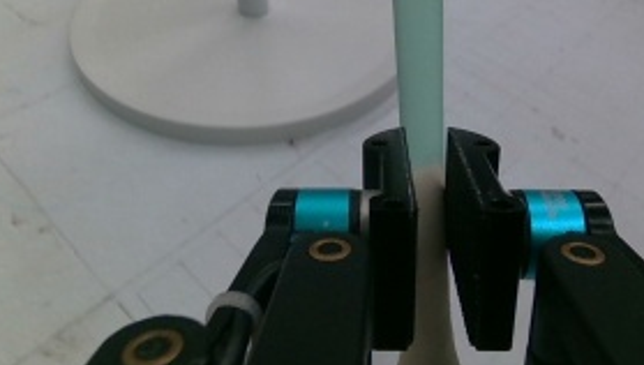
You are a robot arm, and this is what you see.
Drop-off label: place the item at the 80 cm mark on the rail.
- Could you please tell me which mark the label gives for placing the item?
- The label says to place the item at the 80 cm mark.
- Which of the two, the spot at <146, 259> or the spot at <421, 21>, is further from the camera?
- the spot at <146, 259>
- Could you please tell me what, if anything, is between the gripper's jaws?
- A long, pale green and off-white object
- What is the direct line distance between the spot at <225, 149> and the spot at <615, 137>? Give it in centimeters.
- 21.3 cm
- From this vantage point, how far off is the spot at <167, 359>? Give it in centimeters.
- 5.8 cm
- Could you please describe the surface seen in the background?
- It is a pale, whitish surface with faint lines and a few scuff marks.
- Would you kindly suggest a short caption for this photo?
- Black robot gripper closing on a slender object
